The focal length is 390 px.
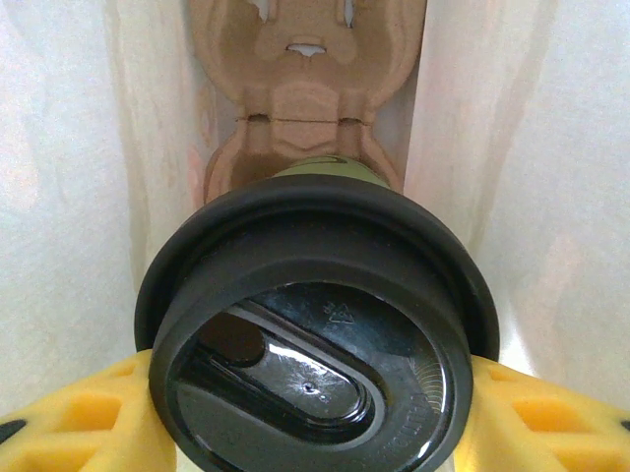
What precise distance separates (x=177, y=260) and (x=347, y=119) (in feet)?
0.45

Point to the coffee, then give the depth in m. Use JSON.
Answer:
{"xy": [315, 325], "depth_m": 0.079}

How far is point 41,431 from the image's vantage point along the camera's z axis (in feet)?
0.20

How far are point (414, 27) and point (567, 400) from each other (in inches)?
6.37

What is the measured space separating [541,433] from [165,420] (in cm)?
7.1

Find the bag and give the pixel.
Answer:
[59, 197]

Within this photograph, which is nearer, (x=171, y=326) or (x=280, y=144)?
(x=171, y=326)

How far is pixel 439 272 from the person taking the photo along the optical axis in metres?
0.08

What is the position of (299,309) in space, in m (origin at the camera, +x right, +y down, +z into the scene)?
(-0.004, 0.015, 0.077)

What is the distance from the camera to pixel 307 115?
0.629ft

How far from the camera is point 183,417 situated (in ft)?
0.27

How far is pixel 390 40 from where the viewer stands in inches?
7.12

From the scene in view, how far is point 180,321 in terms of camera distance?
2.84 inches

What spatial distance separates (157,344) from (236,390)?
21mm

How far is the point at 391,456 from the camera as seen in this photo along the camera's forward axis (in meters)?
0.09

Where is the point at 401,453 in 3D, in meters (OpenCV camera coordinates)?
(0.019, 0.051, 0.087)

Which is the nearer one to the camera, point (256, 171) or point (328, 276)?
point (328, 276)

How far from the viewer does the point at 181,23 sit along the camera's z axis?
168 millimetres

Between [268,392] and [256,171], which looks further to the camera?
[256,171]

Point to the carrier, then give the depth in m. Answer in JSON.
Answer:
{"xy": [300, 88], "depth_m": 0.188}
